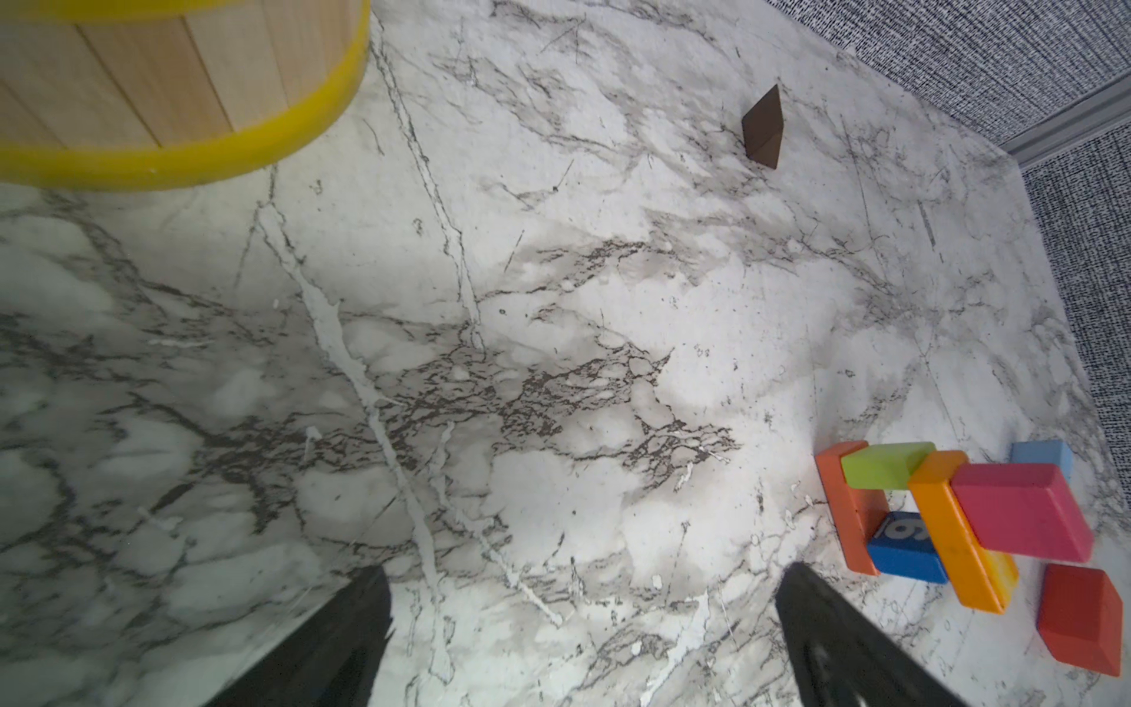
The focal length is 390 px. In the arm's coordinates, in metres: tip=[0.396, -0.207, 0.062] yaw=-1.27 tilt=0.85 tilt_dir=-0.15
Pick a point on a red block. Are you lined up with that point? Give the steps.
Red block: at (1015, 499)
Going straight down, the gripper lands at: (510, 554)
Error right in the picture: about 0.172 m
Error up in the picture: about 0.016 m
Picture right, in the arm's axes = (cos(yaw), sin(yaw)) = (cos(-1.27), sin(-1.27)) = (0.296, -0.955)
Picture up, in the arm's axes = (-sin(yaw), cos(yaw)) = (0.955, 0.296)
Move = error right * picture right + error up * picture up = 0.172 * (0.296, -0.955) + 0.016 * (0.955, 0.296) = (0.066, -0.160) m
New position = tip + move = (0.396, -0.207) + (0.066, -0.160) = (0.462, -0.367) m
Length of the move = sqrt(0.066^2 + (-0.160)^2) = 0.173 m
Lined up (within 0.02 m)? 0.173 >= 0.02, so no
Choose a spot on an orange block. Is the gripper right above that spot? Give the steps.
Orange block: at (979, 570)
Going straight down, the gripper lands at: (510, 554)
Error right in the picture: about 0.186 m
Error up in the picture: about -0.013 m
Picture right, in the arm's axes = (cos(yaw), sin(yaw)) = (cos(-1.27), sin(-1.27)) = (0.296, -0.955)
Picture up, in the arm's axes = (-sin(yaw), cos(yaw)) = (0.955, 0.296)
Move = error right * picture right + error up * picture up = 0.186 * (0.296, -0.955) + (-0.013) * (0.955, 0.296) = (0.043, -0.181) m
New position = tip + move = (0.396, -0.207) + (0.043, -0.181) = (0.439, -0.388) m
Length of the move = sqrt(0.043^2 + (-0.181)^2) = 0.186 m
Lined up (within 0.02 m)? 0.186 >= 0.02, so no
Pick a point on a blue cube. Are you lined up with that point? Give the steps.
Blue cube: at (901, 548)
Going straight down, the gripper lands at: (510, 554)
Error right in the picture: about 0.183 m
Error up in the picture: about -0.008 m
Picture right, in the arm's axes = (cos(yaw), sin(yaw)) = (cos(-1.27), sin(-1.27)) = (0.296, -0.955)
Picture up, in the arm's axes = (-sin(yaw), cos(yaw)) = (0.955, 0.296)
Move = error right * picture right + error up * picture up = 0.183 * (0.296, -0.955) + (-0.008) * (0.955, 0.296) = (0.047, -0.177) m
New position = tip + move = (0.396, -0.207) + (0.047, -0.177) = (0.443, -0.384) m
Length of the move = sqrt(0.047^2 + (-0.177)^2) = 0.183 m
Lined up (within 0.02 m)? 0.183 >= 0.02, so no
